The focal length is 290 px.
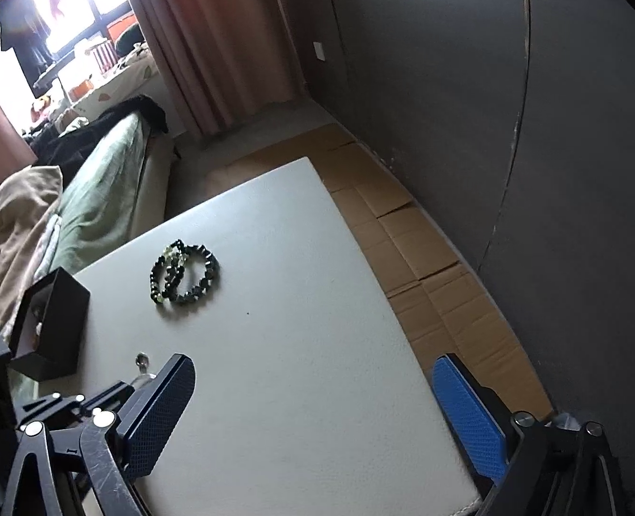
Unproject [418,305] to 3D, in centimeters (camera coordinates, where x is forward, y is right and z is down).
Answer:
(66.6, 24.2, 11.2)

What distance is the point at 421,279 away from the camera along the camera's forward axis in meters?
0.71

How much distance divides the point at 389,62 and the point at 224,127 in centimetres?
114.2

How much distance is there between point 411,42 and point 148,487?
0.83 m

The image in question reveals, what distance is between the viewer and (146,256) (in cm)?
30.6

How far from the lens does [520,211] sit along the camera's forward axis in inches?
17.26

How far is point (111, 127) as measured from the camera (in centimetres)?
89.2

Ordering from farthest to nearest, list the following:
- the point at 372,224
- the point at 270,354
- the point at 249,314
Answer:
the point at 372,224 → the point at 249,314 → the point at 270,354

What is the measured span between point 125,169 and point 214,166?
59.1 cm

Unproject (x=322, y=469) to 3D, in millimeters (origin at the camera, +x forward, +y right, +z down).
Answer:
(141, 4, 126)

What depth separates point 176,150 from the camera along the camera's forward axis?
1.48 meters

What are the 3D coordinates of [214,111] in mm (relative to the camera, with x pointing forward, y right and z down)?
(1389, -557, -811)

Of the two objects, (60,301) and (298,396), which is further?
(60,301)

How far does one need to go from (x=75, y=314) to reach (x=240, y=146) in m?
1.28

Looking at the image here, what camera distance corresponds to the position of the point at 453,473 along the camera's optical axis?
0.12 meters

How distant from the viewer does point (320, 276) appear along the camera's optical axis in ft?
0.75

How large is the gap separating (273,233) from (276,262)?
0.118 ft

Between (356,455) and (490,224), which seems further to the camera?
(490,224)

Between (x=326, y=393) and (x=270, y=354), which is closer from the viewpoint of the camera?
(x=326, y=393)

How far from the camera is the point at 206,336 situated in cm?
22.1

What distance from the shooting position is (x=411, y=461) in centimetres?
13.2

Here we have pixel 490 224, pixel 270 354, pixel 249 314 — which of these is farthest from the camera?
pixel 490 224

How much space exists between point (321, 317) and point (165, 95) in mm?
1665
